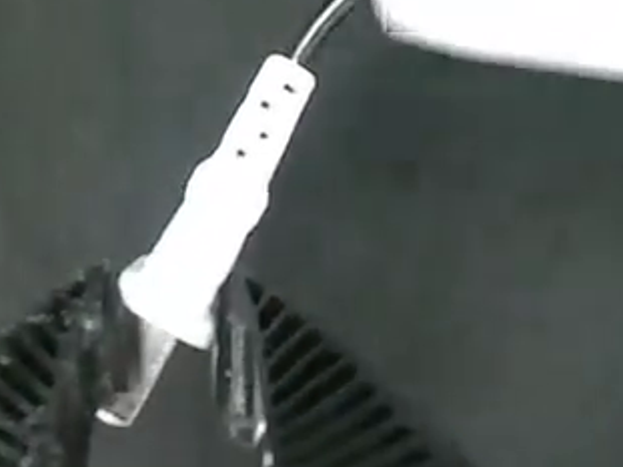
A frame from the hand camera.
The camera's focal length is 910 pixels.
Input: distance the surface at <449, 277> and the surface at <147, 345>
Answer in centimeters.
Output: about 8.9 centimeters
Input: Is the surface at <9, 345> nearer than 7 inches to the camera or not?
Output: yes
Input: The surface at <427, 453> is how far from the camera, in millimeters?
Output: about 97 millimeters
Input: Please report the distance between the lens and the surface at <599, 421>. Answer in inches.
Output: about 8.8 inches
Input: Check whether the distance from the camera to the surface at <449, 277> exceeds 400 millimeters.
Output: no
